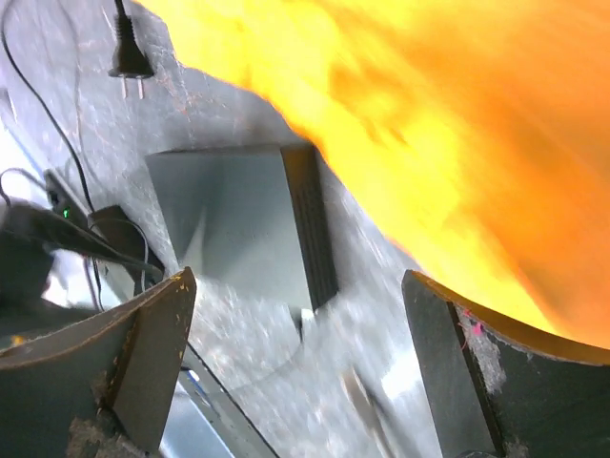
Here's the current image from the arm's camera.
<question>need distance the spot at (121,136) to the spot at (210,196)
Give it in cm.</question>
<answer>About 18.2 cm</answer>
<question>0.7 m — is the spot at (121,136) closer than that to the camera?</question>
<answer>Yes</answer>
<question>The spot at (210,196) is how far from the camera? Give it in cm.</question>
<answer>About 25.2 cm</answer>
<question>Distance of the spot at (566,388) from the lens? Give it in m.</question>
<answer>About 0.058 m</answer>
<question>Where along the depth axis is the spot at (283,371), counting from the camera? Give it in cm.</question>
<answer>About 32.6 cm</answer>
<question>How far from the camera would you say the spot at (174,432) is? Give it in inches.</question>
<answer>About 26.4 in</answer>
